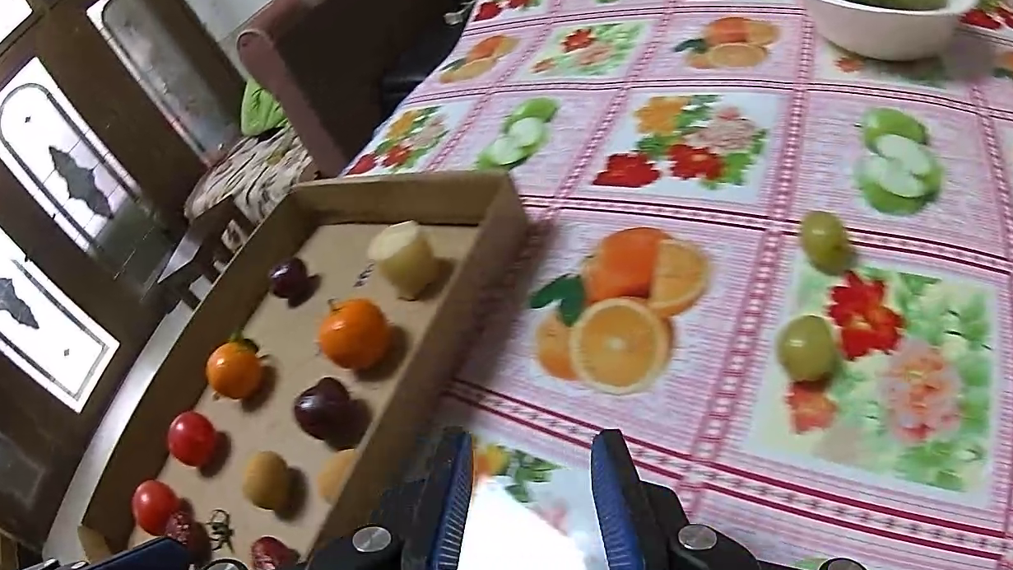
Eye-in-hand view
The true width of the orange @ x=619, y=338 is 4.3 centimetres.
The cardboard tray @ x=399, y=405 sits 19.2 centimetres from the camera.
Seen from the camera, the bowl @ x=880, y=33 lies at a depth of 21.6 centimetres.
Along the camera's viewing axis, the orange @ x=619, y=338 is 21.2 centimetres out.
